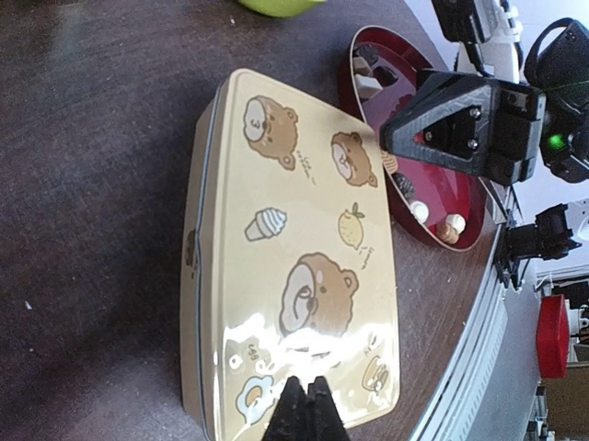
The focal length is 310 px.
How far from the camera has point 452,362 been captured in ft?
1.030

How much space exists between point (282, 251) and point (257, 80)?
9.2cm

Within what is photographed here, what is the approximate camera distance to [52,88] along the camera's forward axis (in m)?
0.126

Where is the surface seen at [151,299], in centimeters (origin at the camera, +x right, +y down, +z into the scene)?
(-7.9, 3.7, 14.6)

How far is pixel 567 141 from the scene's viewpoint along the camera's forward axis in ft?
0.669

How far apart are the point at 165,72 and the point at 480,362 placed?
48.5cm

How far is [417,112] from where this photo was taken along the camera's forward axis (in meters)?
0.160

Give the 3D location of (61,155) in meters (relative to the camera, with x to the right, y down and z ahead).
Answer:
(-0.128, -0.039, 0.127)

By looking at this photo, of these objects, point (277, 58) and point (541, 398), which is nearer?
point (277, 58)

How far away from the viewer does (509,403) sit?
0.429 m

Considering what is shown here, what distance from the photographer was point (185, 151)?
175mm

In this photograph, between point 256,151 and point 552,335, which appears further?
point 552,335

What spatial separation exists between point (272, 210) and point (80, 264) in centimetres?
10.1

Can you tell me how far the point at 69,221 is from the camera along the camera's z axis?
0.415 ft

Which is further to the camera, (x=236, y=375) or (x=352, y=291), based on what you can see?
(x=352, y=291)

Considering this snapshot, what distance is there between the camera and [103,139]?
14.4cm

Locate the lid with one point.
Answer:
(294, 258)
